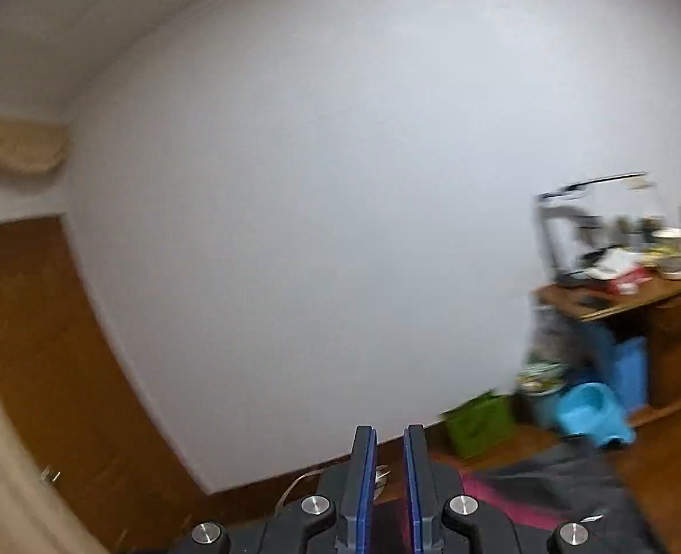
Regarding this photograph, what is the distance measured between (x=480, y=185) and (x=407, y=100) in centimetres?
47.7

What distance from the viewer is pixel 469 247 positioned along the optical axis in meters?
1.442

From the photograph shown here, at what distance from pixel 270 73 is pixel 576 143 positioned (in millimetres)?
1387

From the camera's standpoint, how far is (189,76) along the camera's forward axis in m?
1.406

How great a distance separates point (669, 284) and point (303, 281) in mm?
1489

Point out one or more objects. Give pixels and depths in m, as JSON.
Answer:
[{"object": "white wall", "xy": [361, 178], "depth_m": 1.434}]

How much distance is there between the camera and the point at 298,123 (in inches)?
55.69

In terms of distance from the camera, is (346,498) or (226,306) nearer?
(346,498)

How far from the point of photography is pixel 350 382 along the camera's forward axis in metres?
1.578

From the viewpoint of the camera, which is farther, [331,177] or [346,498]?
[331,177]

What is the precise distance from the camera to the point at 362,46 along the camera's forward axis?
4.375ft

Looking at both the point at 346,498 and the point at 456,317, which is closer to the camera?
the point at 346,498

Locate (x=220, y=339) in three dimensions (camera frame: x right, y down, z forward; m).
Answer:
(-0.562, 0.272, 1.584)

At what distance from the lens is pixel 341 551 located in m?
0.060

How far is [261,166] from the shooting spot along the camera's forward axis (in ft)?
4.769

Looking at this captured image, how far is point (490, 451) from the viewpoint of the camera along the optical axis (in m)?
1.389

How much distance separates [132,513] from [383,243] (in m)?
1.707

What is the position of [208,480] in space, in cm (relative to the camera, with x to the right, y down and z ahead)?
(-81.0, 112.3, 173.7)
